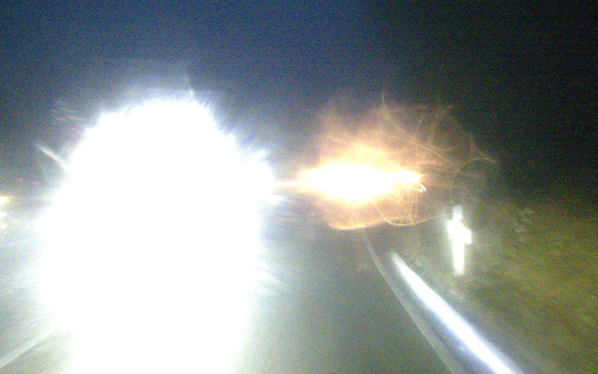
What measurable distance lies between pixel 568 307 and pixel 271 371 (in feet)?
11.9

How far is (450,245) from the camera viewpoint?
13.9 meters

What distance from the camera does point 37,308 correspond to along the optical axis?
470 inches

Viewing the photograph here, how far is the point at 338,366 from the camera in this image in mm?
8640

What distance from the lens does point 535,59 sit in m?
19.4

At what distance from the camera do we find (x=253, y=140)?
233ft

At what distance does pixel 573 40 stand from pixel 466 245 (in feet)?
24.2

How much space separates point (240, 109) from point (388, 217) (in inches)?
2262

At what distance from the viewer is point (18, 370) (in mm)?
8284

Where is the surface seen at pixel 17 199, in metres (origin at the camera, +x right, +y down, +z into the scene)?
(-4.43, 0.20, 17.25)

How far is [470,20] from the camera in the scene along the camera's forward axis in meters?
26.0

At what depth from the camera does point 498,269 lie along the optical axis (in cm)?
1384

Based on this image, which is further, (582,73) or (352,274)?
(582,73)

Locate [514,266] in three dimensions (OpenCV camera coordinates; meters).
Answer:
(2.75, 1.00, 14.00)

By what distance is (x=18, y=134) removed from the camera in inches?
683

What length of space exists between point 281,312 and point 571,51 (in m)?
9.17

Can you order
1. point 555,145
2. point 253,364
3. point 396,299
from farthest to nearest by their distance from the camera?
1. point 555,145
2. point 396,299
3. point 253,364

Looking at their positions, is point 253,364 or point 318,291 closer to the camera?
point 253,364

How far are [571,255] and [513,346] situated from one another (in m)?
4.69

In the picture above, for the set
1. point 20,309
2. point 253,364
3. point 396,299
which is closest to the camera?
point 253,364

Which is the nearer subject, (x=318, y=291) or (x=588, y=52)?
(x=318, y=291)

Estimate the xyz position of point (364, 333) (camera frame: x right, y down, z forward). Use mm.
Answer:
(627, 1389, 10420)

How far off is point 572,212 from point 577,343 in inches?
279
